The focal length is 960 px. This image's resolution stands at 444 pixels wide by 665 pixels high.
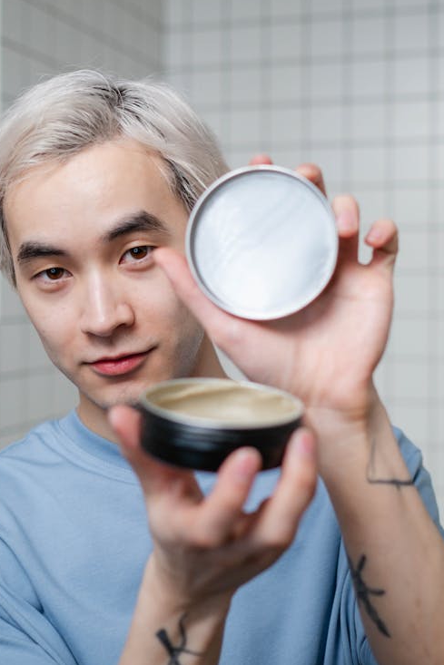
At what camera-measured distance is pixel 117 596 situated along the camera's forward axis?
1009 mm

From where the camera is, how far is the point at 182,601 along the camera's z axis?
0.68 metres

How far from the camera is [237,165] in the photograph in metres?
3.00

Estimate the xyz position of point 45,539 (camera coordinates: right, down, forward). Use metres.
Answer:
(-0.18, 0.22, 1.03)

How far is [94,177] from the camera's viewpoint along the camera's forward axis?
38.4 inches

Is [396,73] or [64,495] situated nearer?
[64,495]

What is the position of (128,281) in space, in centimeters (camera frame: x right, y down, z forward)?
(-9, -5, 97)

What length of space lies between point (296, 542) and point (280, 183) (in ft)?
1.38

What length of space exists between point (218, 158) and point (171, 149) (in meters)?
0.10

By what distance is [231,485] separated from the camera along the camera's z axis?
582 mm

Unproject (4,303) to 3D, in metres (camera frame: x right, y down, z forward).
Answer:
(-0.51, -0.07, 2.28)

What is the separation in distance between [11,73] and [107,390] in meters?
1.52

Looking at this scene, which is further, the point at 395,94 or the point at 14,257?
the point at 395,94

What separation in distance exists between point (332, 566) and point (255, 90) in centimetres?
224

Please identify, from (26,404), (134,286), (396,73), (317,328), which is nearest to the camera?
(317,328)

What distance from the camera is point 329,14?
9.60 ft

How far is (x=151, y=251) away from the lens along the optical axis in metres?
0.99

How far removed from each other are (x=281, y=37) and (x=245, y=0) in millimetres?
174

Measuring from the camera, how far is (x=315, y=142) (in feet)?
9.74

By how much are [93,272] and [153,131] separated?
0.61 ft

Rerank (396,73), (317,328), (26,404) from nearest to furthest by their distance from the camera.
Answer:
1. (317,328)
2. (26,404)
3. (396,73)

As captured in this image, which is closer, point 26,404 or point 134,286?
point 134,286

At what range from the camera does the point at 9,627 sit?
3.15 ft
